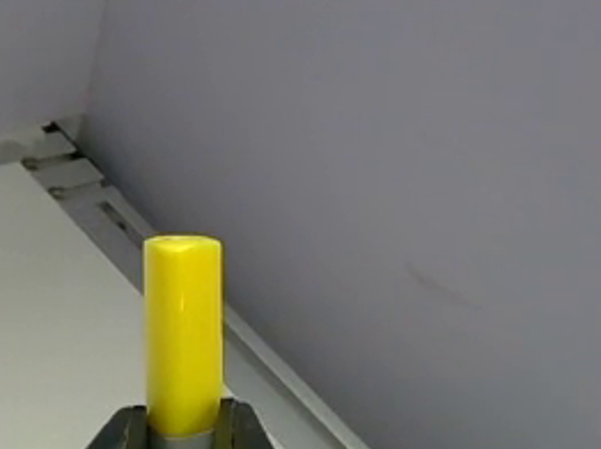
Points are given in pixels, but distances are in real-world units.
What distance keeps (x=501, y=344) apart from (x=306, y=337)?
11.4 centimetres

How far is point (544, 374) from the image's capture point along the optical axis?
1.259 feet

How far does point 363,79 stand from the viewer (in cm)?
41.6

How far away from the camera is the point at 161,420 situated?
134 mm

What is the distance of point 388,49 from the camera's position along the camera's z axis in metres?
0.40

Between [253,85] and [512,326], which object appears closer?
[512,326]

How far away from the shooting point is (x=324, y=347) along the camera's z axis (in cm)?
46.6

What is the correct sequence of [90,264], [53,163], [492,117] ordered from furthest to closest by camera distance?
[53,163] > [90,264] > [492,117]

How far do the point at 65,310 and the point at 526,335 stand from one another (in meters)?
0.21

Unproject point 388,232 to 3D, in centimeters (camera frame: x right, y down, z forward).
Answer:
(4.0, 0.5, 42.6)

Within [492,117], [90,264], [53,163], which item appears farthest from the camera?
[53,163]

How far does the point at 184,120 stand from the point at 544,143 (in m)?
0.22

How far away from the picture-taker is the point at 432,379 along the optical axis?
16.69 inches

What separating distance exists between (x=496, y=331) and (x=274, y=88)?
161 millimetres

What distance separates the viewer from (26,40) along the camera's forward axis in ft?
1.68

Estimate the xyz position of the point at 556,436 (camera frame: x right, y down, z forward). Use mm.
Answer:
(107, 90, 385)

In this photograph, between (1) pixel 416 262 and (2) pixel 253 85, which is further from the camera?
(2) pixel 253 85

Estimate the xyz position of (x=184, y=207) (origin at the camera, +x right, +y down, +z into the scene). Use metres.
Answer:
(-0.068, -0.009, 0.526)

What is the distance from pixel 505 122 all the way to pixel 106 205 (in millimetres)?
253

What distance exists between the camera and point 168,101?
1.691 feet

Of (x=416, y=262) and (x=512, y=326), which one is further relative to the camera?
(x=416, y=262)

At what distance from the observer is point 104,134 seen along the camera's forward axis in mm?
566

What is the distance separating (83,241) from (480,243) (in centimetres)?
20.6
